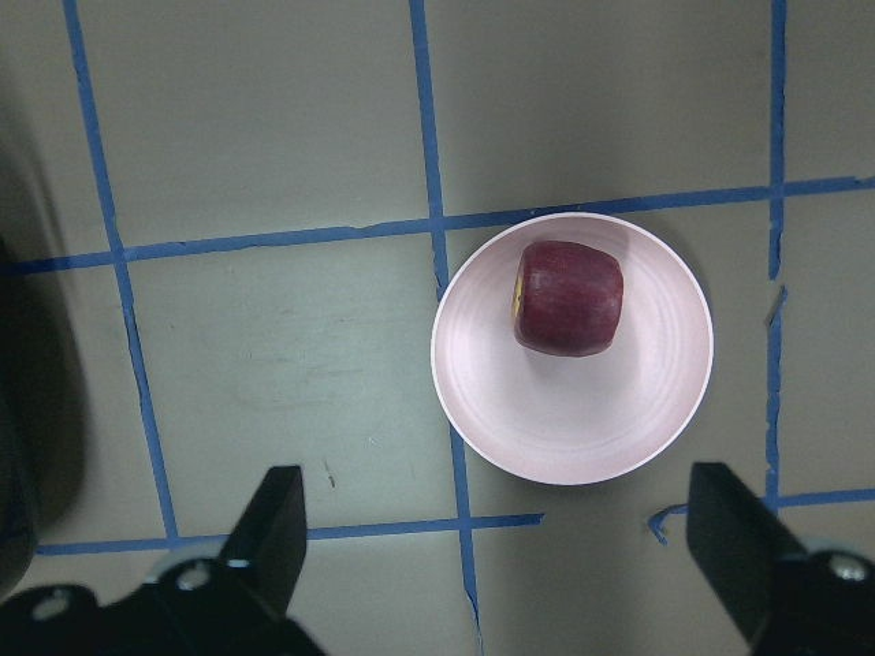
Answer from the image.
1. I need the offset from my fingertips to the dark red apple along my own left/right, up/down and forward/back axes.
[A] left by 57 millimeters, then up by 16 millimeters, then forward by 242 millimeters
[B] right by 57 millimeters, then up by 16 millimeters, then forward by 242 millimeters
[B]
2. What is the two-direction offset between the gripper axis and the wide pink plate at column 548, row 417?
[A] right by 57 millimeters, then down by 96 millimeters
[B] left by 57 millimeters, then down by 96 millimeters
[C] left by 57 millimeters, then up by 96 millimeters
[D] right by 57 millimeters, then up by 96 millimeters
[A]
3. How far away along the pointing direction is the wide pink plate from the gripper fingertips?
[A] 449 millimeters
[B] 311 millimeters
[B]
